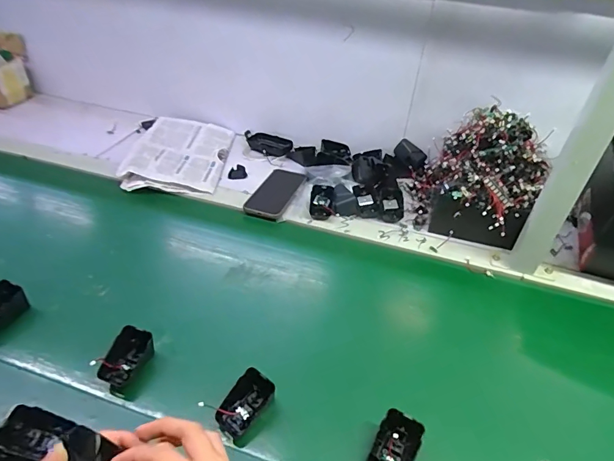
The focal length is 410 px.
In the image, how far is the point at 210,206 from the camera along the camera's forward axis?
803mm

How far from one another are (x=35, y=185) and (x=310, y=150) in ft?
1.889

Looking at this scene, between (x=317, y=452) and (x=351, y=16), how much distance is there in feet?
2.624

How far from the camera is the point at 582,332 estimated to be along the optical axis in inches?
25.73

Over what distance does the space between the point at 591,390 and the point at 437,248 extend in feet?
1.031

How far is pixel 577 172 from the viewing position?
22.42 inches

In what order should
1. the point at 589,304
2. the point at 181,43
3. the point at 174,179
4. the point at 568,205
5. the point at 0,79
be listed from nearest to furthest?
the point at 568,205 → the point at 589,304 → the point at 174,179 → the point at 181,43 → the point at 0,79

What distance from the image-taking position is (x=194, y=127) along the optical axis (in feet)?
3.335

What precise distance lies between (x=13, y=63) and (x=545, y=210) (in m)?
1.266

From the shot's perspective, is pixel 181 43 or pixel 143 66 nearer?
pixel 181 43

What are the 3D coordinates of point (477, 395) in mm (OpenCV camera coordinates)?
(281, 273, 678)

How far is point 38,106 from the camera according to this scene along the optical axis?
1.123 meters

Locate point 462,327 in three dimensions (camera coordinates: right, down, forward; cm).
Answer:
(26.4, 16.5, 69.7)

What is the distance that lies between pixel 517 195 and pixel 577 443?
0.392 m

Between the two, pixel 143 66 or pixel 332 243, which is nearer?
pixel 332 243

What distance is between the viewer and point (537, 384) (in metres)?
0.658

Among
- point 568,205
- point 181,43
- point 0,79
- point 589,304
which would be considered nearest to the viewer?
point 568,205

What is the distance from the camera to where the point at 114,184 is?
833 mm

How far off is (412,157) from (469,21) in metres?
0.283

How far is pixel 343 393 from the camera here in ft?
2.313

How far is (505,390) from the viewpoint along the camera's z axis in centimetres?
66.9

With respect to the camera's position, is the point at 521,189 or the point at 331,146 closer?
the point at 521,189

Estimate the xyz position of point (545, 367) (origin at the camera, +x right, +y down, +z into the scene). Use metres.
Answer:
(0.384, 0.220, 0.660)
